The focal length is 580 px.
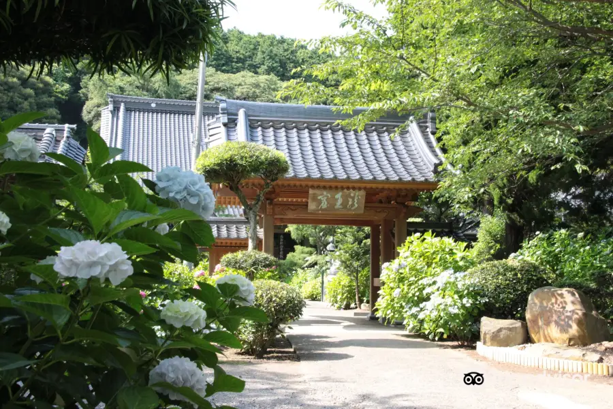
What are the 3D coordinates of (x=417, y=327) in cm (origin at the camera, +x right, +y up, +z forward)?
(159, -177, 838)

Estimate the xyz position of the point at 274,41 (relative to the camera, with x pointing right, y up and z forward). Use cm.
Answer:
(-196, 983, 3525)

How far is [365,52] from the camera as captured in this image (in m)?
7.18

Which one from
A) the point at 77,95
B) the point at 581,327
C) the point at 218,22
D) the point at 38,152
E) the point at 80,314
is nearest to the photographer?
the point at 80,314

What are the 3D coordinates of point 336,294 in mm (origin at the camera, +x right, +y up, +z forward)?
(903, -2668, 17344)

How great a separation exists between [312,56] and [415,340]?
81.2ft

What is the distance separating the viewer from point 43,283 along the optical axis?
1277 millimetres

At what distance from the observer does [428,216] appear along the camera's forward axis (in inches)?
584

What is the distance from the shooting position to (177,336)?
150 centimetres

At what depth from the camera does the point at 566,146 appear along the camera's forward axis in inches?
223

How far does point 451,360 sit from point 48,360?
5.65 meters

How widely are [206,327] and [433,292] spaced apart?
6.92 m

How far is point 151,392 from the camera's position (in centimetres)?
126

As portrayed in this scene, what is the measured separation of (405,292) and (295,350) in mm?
2310

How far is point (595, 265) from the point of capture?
7.32 meters

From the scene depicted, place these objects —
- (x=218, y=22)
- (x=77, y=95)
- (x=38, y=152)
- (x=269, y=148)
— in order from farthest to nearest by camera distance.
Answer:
(x=77, y=95) > (x=269, y=148) > (x=218, y=22) > (x=38, y=152)

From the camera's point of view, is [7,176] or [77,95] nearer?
[7,176]

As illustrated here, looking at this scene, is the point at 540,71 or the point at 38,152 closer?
the point at 38,152

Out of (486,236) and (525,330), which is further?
(486,236)

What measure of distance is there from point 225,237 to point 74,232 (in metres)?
13.2

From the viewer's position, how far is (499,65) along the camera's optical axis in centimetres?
681

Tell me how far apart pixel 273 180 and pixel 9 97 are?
1952cm

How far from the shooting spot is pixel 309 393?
15.0 ft
